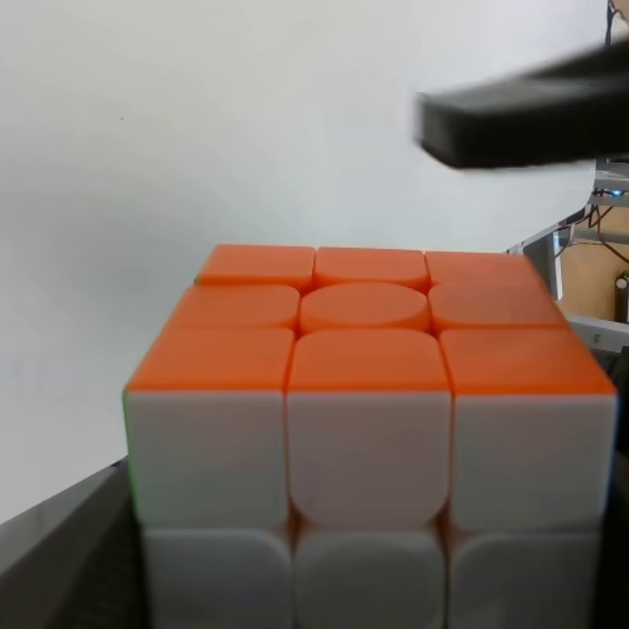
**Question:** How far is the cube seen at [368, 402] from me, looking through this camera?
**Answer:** 3.3 inches

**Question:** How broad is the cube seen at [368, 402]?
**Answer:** 0.7 inches

